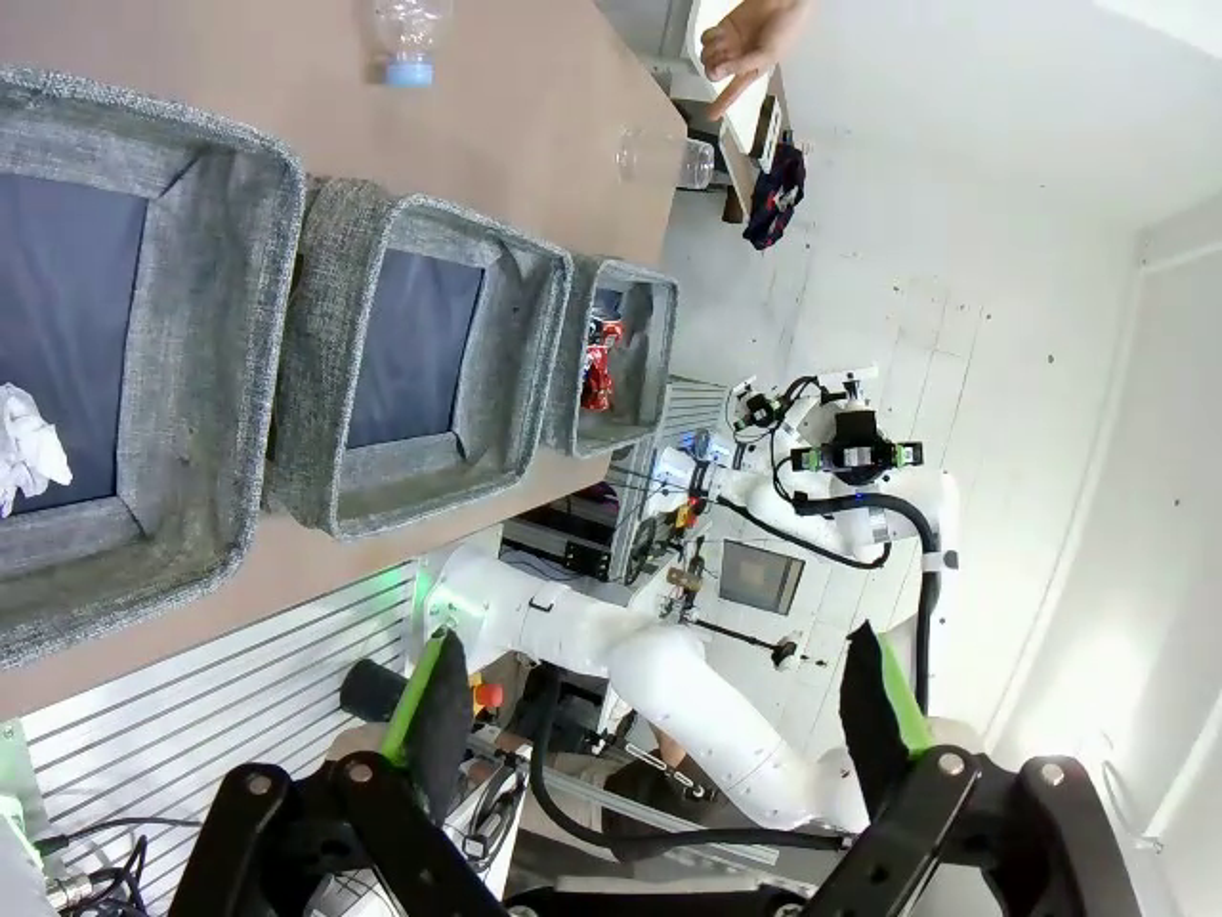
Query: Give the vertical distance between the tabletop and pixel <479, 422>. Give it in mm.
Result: 25
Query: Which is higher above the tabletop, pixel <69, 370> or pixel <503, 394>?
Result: pixel <503, 394>
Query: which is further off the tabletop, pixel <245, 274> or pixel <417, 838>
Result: pixel <417, 838>
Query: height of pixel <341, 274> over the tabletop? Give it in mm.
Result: 59
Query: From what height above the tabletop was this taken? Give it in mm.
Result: 333
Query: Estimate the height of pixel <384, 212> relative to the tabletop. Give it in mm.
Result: 78
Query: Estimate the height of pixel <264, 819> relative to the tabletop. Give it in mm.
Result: 276
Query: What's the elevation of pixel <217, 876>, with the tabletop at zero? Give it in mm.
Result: 278
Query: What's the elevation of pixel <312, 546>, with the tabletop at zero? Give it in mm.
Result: 0
